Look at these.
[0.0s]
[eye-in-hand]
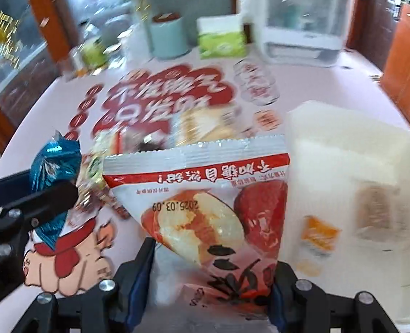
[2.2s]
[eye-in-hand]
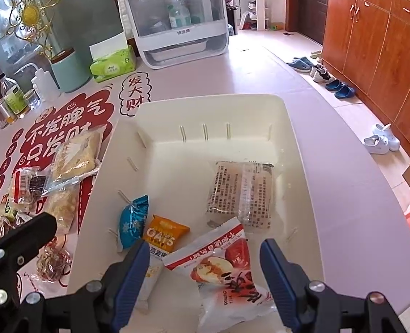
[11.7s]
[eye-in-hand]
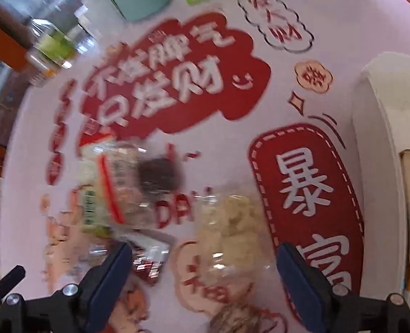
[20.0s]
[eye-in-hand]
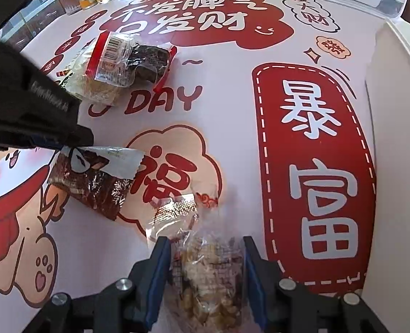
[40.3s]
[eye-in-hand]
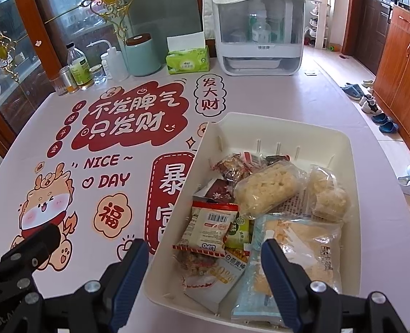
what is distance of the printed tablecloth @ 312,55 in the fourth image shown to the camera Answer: 210 millimeters
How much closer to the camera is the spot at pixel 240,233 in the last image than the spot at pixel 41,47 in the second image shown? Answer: 247 millimeters
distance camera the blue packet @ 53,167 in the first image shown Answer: 103 millimeters
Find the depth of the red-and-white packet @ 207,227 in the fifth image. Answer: 283 millimeters
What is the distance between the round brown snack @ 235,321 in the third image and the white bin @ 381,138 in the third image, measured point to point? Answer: 188 millimeters
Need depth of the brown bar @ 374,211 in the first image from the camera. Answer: 229 millimeters
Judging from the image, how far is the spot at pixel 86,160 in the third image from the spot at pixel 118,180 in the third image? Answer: 100 millimeters
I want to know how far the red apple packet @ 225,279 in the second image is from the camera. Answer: 186 millimeters
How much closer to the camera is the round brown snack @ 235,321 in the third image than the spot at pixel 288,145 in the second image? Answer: 120 millimeters
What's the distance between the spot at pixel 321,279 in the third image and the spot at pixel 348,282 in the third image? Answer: 137 millimeters
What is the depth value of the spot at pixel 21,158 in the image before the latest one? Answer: 184 millimeters
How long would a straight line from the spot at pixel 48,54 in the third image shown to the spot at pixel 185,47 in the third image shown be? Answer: 398 millimeters
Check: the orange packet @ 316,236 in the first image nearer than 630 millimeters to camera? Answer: yes
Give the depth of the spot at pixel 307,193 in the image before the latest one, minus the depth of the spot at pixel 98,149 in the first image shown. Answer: -247 millimeters
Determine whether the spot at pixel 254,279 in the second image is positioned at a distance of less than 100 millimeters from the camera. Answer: no
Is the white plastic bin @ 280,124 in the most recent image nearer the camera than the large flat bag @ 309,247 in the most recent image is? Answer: no
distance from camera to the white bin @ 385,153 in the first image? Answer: 309 millimeters
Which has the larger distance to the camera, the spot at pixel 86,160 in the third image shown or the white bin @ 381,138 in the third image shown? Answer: the spot at pixel 86,160 in the third image shown
